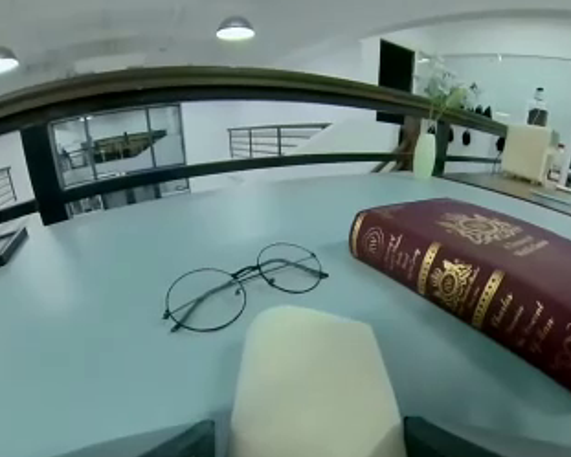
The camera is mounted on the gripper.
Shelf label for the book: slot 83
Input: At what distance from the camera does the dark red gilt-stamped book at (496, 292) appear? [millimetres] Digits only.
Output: 135
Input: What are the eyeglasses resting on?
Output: A smooth, pale blue-grey tabletop
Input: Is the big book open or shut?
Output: The book is shut and lying flat.
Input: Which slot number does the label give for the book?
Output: The label gives slot 83 for the book.
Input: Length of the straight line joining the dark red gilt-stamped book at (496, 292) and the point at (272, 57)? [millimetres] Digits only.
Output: 5558
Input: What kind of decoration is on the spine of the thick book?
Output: Gold bands, lettering and an ornate emblem
